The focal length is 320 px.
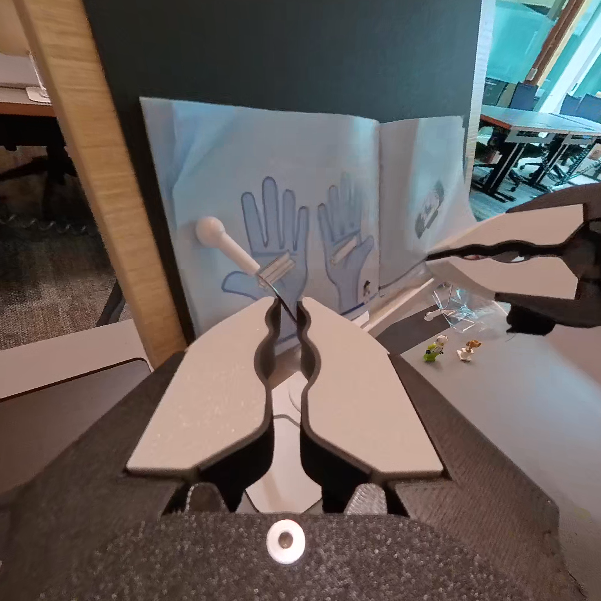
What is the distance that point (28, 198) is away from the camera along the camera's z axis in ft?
5.89

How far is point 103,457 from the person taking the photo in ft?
0.20

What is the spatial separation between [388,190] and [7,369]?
0.38 m

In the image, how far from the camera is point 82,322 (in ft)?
4.02

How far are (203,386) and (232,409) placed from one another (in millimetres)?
11

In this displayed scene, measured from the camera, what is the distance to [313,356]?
94mm

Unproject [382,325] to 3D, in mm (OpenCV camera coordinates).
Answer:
(53, 17, 203)

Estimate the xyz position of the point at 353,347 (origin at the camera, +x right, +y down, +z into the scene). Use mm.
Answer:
(17, 15, 97)

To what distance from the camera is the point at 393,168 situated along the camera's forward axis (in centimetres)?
20.0

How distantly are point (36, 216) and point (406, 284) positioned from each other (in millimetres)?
2120

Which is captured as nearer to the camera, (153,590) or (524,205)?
(153,590)

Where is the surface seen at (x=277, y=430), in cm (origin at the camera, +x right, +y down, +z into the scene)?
(-2.2, 13.1, 30.5)

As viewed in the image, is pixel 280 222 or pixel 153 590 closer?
pixel 153 590

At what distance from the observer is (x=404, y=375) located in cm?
8.7

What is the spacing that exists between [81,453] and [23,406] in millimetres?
304

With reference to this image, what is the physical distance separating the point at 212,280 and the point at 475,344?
423mm

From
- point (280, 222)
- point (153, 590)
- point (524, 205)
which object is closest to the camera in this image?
point (153, 590)

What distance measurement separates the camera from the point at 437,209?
25.1 cm

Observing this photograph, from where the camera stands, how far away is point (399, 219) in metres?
0.21

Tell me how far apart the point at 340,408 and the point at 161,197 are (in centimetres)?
8.7

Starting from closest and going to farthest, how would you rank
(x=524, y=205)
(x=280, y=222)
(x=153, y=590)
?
(x=153, y=590), (x=280, y=222), (x=524, y=205)

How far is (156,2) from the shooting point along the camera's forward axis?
0.10 meters

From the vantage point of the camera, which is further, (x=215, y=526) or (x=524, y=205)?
(x=524, y=205)
